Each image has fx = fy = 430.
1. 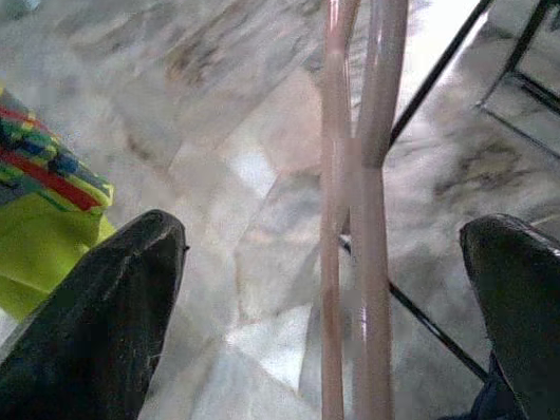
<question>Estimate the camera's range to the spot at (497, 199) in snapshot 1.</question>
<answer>Approximately 92.4 cm.</answer>
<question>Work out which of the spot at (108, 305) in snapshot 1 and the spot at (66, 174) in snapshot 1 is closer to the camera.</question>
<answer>Pretty sure it's the spot at (108, 305) in snapshot 1.</answer>
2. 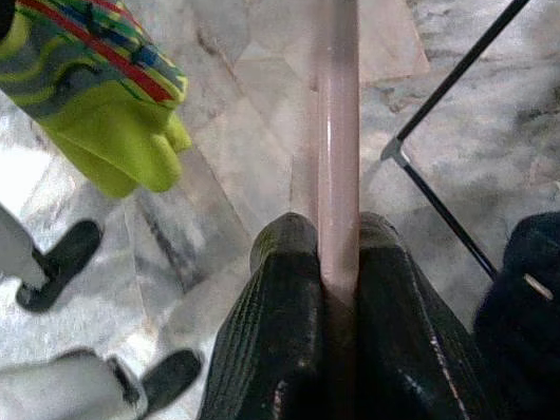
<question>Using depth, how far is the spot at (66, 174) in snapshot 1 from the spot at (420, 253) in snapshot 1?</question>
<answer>Looks like 67.3 cm.</answer>
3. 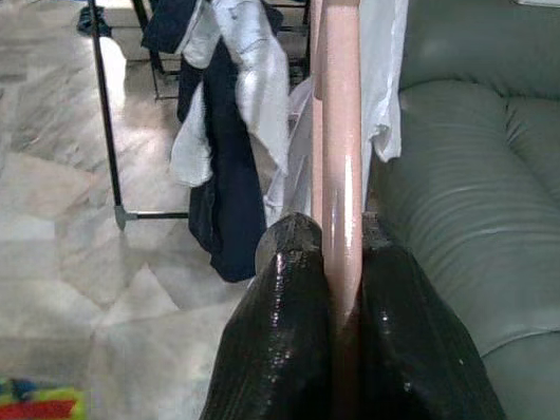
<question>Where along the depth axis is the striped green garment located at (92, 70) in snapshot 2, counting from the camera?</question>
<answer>About 32.7 cm.</answer>
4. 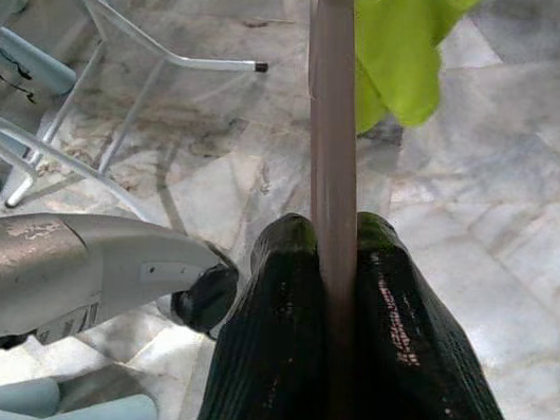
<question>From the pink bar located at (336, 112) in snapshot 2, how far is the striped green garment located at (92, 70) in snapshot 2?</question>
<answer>It comes to 31.2 cm.</answer>
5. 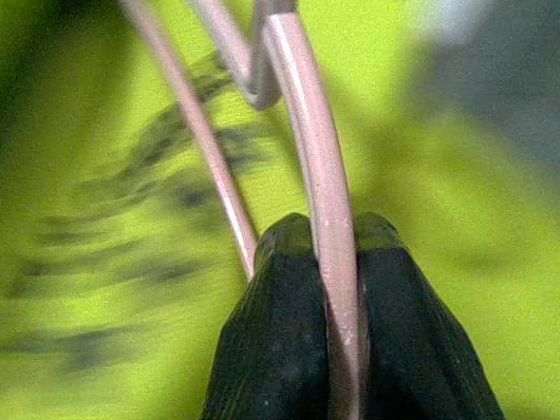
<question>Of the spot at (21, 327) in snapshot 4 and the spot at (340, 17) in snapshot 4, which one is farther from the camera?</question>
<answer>Farther: the spot at (21, 327) in snapshot 4</answer>
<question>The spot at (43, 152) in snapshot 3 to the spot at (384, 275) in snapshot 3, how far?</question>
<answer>It comes to 145.0 cm.</answer>
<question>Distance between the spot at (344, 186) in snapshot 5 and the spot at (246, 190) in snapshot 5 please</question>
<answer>Best guess: 4.9 cm.</answer>
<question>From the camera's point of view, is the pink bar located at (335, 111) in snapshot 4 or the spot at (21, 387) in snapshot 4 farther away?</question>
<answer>The spot at (21, 387) in snapshot 4 is deeper.</answer>
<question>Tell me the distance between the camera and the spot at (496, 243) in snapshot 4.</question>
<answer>Roughly 72.1 cm from the viewpoint.</answer>
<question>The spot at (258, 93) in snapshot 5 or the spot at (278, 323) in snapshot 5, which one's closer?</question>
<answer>The closer one is the spot at (278, 323) in snapshot 5.</answer>
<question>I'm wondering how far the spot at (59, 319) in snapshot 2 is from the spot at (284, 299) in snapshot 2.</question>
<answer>Roughly 78.2 cm in a straight line.</answer>
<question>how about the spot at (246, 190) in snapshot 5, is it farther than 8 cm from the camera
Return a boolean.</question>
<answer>true</answer>
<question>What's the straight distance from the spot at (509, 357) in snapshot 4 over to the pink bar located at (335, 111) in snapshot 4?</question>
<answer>Looks like 72.6 cm.</answer>
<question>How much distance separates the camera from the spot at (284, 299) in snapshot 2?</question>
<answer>I'd say 6.2 cm.</answer>
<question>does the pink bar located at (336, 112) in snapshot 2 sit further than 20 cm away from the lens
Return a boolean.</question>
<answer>false</answer>
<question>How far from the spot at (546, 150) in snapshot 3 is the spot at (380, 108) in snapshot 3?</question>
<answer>My estimate is 40.0 cm.</answer>
